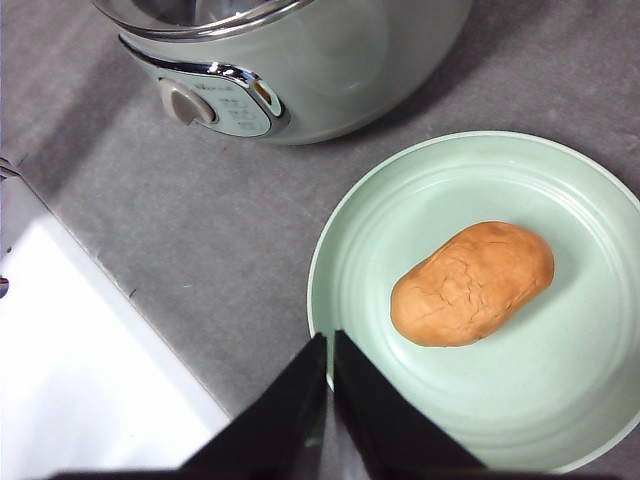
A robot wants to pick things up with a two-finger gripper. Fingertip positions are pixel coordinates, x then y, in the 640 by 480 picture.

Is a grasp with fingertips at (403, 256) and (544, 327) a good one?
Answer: Yes

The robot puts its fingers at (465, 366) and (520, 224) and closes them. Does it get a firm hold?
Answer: Yes

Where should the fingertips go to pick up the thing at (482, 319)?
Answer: [[431, 242], [513, 349]]

